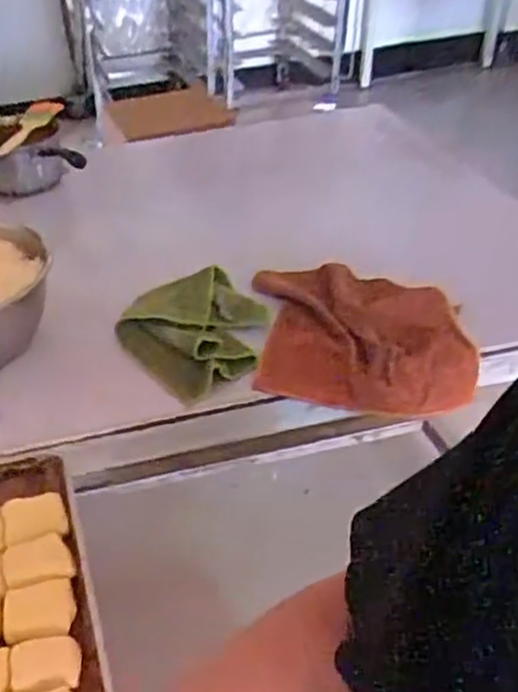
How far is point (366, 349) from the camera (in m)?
0.852
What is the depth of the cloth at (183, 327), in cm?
86.8
